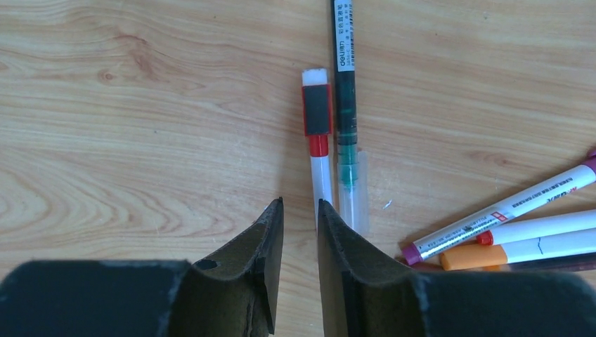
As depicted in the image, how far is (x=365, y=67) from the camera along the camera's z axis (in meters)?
0.14

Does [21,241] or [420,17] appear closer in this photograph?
[420,17]

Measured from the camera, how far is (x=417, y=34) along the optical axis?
5.56 inches

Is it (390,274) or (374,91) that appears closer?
(390,274)

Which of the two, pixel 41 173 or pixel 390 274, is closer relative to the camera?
pixel 390 274

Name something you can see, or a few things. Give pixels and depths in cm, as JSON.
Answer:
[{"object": "red-capped pen", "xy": [318, 133], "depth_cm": 14.0}]

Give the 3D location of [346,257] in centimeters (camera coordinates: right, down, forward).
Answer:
(1.2, 2.3, 8.2)

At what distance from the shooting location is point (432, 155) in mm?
155

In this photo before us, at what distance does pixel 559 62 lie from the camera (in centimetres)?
14.4

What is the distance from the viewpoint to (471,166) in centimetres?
15.6

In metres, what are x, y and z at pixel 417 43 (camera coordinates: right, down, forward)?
(0.054, -0.060, 0.142)

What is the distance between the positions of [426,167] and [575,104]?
0.08 m

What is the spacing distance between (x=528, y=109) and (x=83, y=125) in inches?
8.79

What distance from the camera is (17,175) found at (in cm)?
15.9

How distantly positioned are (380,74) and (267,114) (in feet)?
0.19

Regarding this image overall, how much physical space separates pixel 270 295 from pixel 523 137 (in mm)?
149

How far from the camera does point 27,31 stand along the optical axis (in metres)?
0.14

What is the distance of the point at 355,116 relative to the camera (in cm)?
14.5
